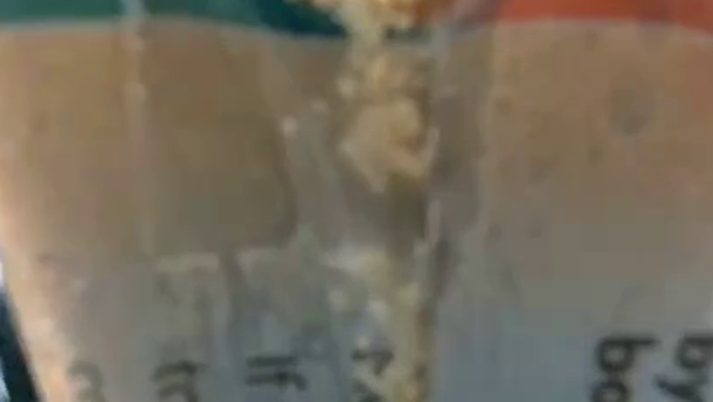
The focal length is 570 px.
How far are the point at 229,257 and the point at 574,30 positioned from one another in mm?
36

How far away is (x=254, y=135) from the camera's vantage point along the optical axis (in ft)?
0.161

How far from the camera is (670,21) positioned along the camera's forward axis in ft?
0.144

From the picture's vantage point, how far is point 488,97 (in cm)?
4.7

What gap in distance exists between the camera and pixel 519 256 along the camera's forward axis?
5.0cm

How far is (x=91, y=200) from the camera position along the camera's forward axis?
0.052m

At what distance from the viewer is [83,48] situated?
0.048 metres

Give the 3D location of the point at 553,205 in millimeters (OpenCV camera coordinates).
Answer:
(17, 0, 49)

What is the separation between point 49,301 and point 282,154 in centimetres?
2.7

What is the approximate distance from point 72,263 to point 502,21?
0.144 ft

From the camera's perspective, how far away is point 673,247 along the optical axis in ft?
0.161

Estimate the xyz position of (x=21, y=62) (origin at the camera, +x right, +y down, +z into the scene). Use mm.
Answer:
(-28, -12, 48)

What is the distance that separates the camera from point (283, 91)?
4.8 cm

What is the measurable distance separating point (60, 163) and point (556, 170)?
4.3 cm

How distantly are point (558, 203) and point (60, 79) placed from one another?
1.72 inches

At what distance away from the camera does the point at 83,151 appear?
5.0 cm

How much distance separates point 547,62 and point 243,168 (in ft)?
0.089

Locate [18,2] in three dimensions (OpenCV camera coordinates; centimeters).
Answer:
(-2.7, -1.6, 4.7)
